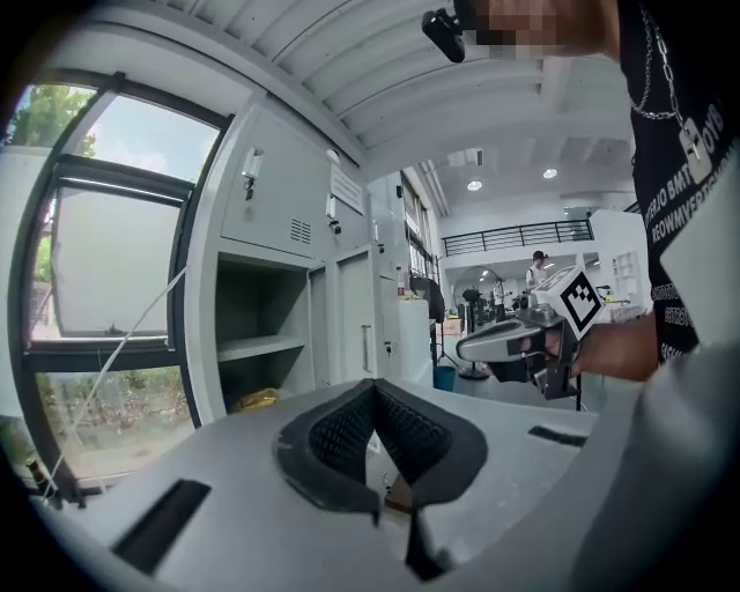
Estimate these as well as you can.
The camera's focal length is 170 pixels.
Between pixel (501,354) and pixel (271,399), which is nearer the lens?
Pixel (501,354).
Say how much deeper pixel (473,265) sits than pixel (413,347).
510.3 centimetres.
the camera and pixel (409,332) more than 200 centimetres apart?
No.
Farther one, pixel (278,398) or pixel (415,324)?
Pixel (415,324).
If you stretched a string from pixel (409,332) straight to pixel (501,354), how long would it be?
87.9 centimetres.
